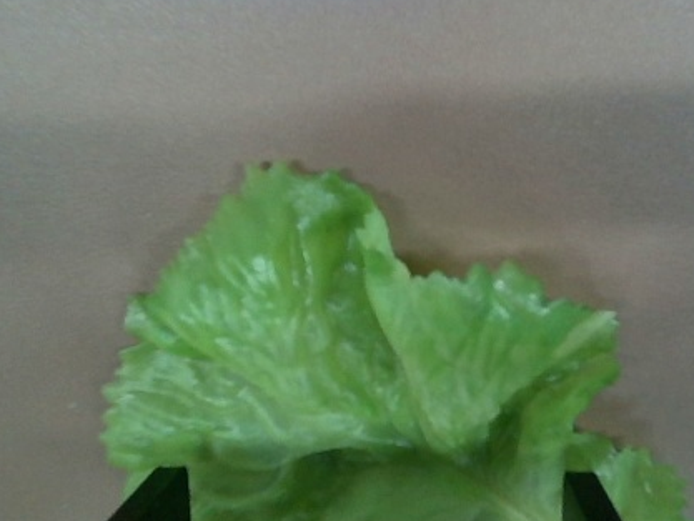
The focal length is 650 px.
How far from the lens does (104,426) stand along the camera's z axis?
0.562 feet

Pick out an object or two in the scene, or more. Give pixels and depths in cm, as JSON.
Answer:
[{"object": "leaf", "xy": [386, 413], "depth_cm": 15.3}]

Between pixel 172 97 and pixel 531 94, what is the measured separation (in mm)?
78

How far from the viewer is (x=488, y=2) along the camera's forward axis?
5.18 inches

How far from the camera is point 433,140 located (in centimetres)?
14.2

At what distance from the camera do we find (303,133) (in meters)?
0.143

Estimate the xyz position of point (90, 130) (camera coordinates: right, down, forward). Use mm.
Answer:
(-55, -28, 147)

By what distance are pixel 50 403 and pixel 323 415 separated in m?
0.070

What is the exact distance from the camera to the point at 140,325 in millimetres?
158

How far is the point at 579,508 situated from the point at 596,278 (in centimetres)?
5.3

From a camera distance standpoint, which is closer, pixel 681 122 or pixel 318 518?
pixel 681 122

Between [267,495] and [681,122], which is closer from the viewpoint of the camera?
[681,122]

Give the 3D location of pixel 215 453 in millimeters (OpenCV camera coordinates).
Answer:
(-31, 47, 162)

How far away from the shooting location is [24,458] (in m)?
0.176

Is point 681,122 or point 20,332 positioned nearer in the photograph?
point 681,122

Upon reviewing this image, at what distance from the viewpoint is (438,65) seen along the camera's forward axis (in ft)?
0.448

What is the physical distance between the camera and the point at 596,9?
0.427 ft

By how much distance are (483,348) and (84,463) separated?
109 millimetres
